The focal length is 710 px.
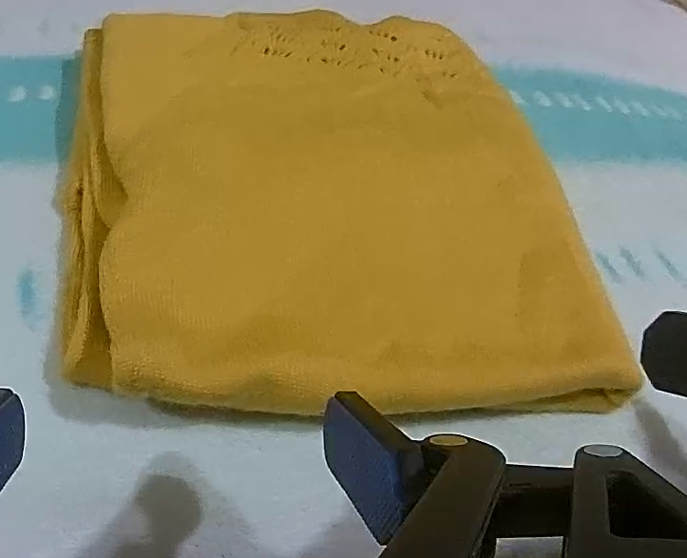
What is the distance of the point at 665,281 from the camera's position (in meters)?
0.30

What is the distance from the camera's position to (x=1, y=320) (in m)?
0.21

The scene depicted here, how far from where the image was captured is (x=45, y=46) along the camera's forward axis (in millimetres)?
341

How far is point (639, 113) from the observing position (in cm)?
42.2

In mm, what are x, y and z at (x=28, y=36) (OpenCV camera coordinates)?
(-168, -133, 345)

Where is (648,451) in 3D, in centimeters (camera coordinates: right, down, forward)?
(11.1, 6.0, 23.3)

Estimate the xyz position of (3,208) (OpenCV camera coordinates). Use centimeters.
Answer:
(-12.9, -2.7, 25.0)

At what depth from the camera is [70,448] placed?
19.0cm

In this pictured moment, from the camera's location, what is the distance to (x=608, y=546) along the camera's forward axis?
7.7 centimetres

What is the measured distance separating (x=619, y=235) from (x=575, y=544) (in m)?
0.27

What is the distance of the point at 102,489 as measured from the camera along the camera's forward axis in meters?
0.18

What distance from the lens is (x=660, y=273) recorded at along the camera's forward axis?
1.009 ft

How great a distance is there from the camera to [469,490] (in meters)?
0.09
